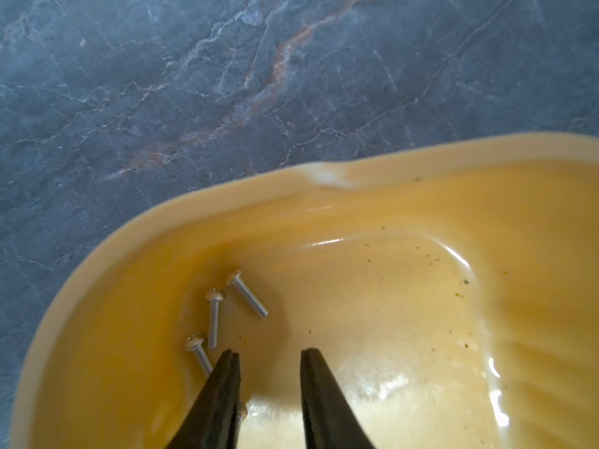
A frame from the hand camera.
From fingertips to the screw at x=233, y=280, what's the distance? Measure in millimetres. Approx. 34 mm.
